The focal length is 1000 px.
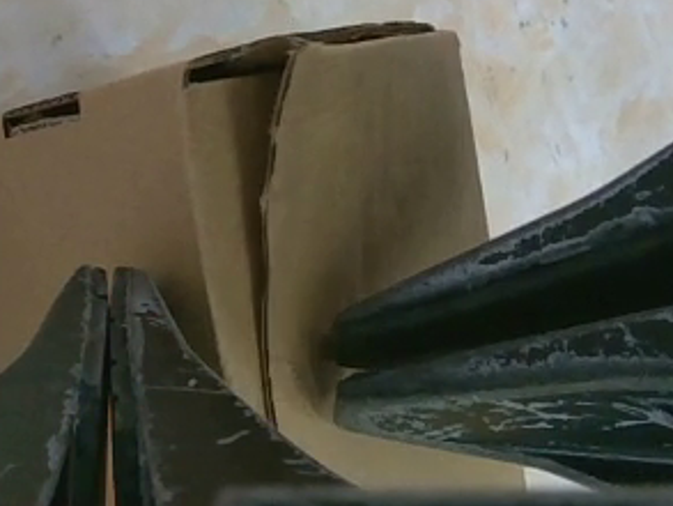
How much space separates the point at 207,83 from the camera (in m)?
0.13

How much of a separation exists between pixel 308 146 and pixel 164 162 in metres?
0.02

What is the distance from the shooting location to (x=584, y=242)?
0.409 feet

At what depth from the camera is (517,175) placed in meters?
0.33

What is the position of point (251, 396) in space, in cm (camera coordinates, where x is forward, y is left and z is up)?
(13.8, 1.2, -1.9)

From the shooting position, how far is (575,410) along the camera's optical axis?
129 mm

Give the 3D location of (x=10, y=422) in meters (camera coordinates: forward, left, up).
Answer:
(0.086, 0.029, -0.015)

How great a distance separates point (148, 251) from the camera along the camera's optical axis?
0.475 feet

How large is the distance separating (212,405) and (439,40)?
3.46 inches

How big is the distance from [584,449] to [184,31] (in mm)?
145

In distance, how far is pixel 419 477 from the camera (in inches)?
6.50

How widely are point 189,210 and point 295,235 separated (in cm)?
1.5

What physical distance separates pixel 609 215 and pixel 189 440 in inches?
2.42

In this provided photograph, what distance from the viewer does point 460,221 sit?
0.560ft

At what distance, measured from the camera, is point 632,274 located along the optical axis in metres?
0.12

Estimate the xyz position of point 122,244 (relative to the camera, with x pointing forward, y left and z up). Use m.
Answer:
(0.150, 0.033, 0.001)

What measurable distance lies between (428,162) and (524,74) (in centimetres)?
17.9

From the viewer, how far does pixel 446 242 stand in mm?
168
